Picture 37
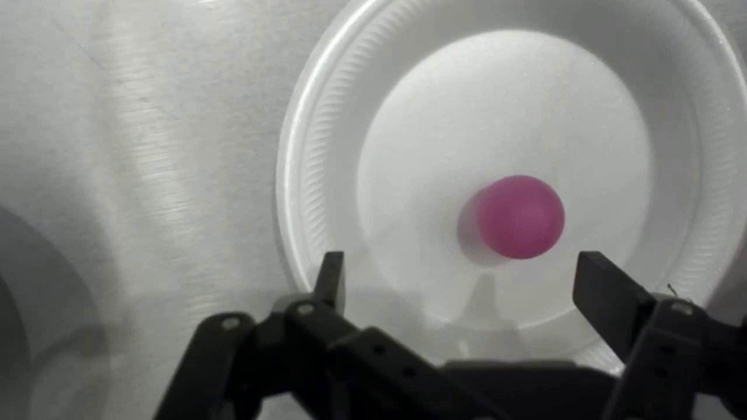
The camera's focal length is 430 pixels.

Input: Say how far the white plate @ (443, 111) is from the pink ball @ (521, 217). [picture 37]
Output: around 6.3 cm
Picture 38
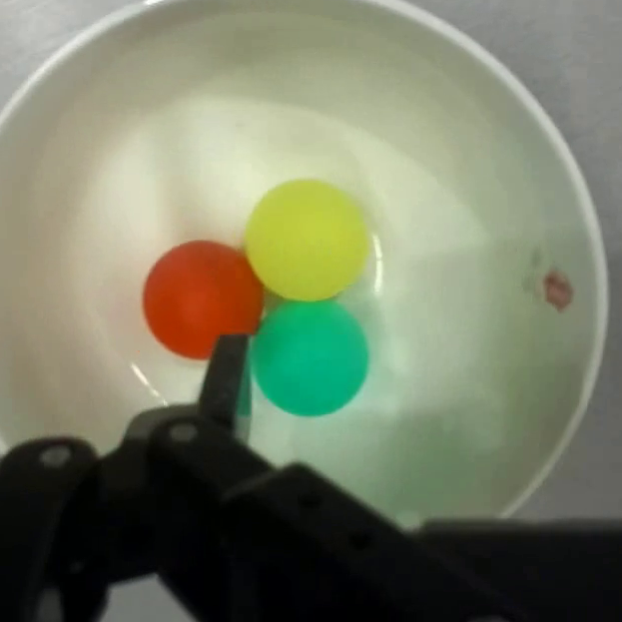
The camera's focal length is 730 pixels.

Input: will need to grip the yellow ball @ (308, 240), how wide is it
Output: around 4.0 cm
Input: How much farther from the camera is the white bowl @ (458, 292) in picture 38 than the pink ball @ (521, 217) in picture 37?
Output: 7.1 cm
